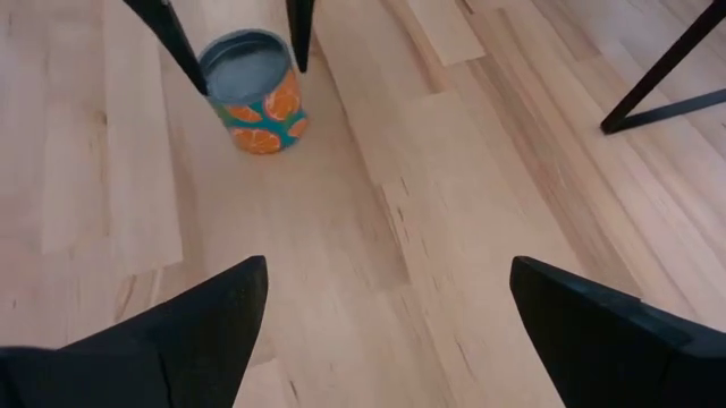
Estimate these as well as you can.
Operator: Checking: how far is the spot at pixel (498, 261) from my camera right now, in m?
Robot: 0.244 m
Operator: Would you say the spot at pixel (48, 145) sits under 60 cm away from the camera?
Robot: yes
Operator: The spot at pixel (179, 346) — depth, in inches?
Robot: 2.5 in
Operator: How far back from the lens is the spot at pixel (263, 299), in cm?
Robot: 10.3 cm
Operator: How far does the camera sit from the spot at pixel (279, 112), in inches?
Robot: 9.8 in
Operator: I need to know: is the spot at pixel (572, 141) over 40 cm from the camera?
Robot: no
